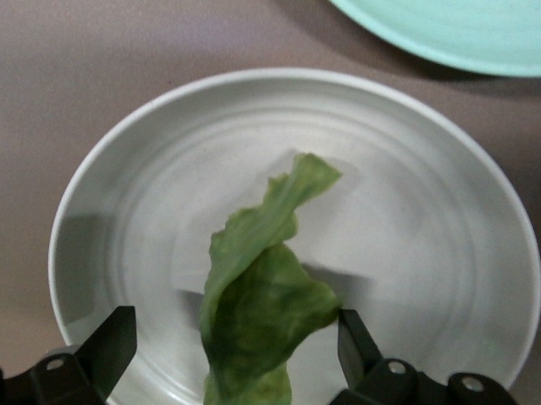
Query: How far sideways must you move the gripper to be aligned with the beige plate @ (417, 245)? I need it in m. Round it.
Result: right 0.08 metres
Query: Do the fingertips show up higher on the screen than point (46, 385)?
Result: yes
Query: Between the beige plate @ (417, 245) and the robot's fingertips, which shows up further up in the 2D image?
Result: the beige plate @ (417, 245)
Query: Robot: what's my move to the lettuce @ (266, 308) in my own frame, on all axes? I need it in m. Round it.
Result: right 0.01 metres, up 0.02 metres and back 0.03 metres
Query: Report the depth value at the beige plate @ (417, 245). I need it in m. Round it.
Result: 0.14 metres
